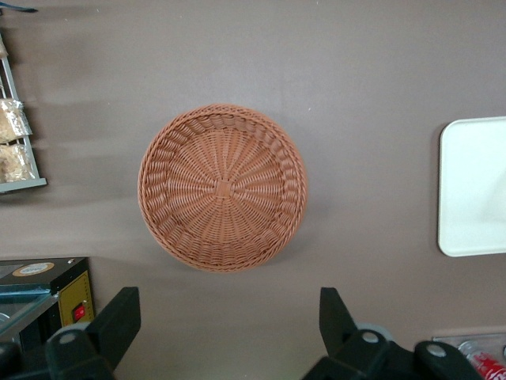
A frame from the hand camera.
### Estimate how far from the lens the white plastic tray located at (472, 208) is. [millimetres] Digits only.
593

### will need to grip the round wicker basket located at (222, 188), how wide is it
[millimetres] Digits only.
288

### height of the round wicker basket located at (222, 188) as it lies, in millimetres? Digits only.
57

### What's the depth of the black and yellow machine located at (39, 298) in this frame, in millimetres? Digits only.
470

